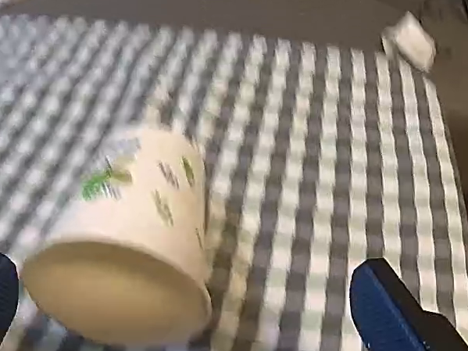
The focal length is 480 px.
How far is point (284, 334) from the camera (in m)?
0.196
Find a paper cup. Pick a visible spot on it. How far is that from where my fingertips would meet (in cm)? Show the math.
Where the fingertips would meet: at (190, 262), depth ≈ 12.9 cm
Paper cup: at (132, 238), depth ≈ 15.8 cm
Ahead = object depth - fingertip depth = 15.8 - 12.9 = 2.9 cm
Right of the fingertips ≈ -1.9 cm
Down from the fingertips ≈ 0.0 cm
Distance = √(ahead² + right² + down²) = √(2.9² + (-1.9)² + 0.0²) = 3.5 cm
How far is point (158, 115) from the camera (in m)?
0.302
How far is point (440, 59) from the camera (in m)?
0.710
